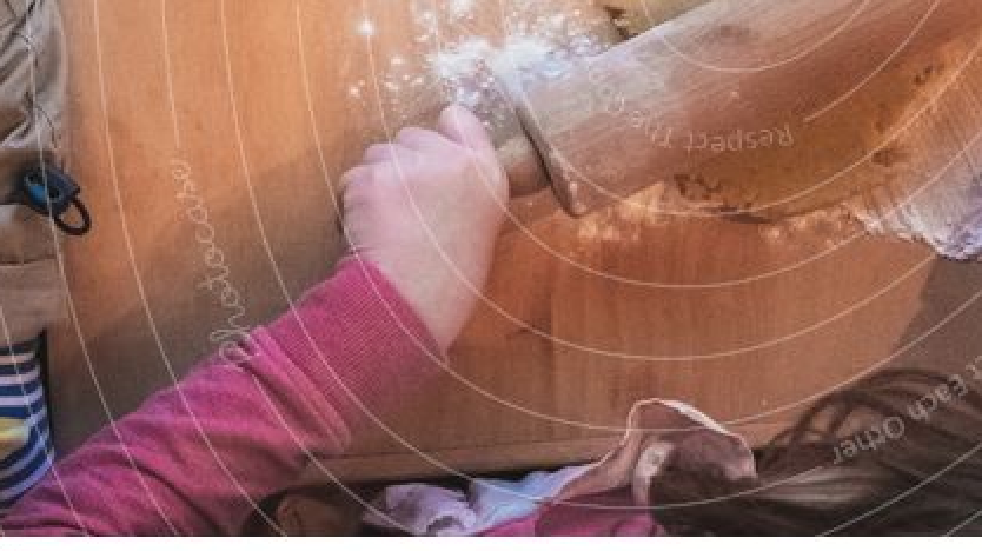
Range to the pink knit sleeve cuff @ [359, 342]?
It's roughly 31.6 inches from the lens.

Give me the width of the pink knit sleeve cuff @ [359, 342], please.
Around 2.1 inches, I'd say.

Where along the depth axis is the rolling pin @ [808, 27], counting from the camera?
30.8 inches from the camera.

